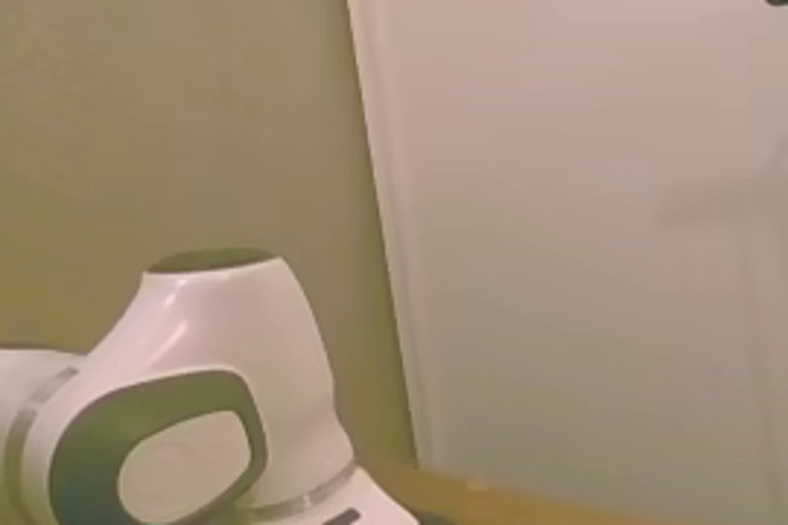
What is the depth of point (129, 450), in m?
0.518
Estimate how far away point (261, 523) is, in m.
0.605
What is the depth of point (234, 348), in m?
0.573
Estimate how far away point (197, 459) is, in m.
0.543
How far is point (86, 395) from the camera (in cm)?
53.2
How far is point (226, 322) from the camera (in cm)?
57.1
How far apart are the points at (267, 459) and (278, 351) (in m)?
0.055
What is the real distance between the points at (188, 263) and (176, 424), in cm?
8.9
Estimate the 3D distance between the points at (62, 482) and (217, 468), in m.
0.071
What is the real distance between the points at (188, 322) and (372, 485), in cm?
14.1
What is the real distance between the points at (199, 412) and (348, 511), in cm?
11.2
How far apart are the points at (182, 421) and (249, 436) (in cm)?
3.9
